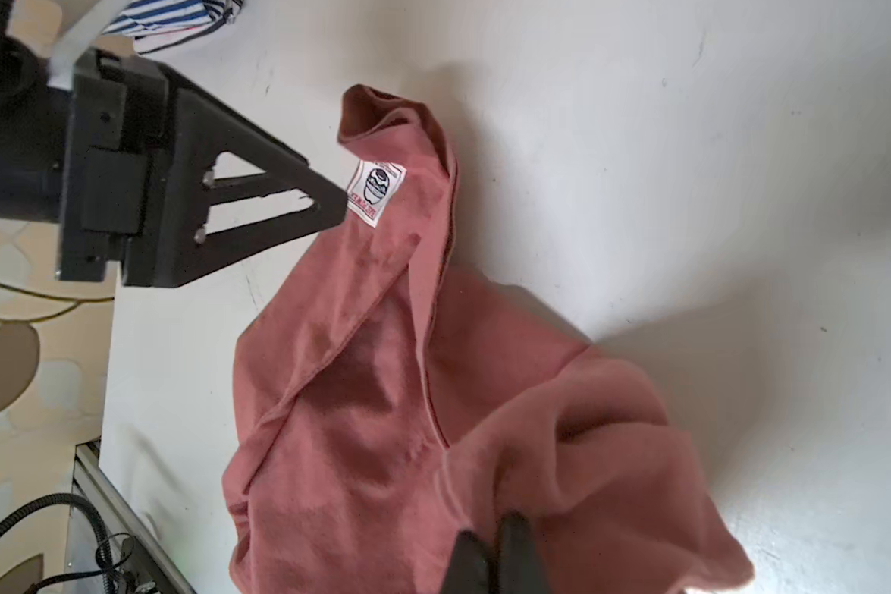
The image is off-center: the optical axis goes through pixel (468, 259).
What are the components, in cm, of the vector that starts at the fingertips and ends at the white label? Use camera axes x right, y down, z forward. (-6.4, -9.7, 20.9)
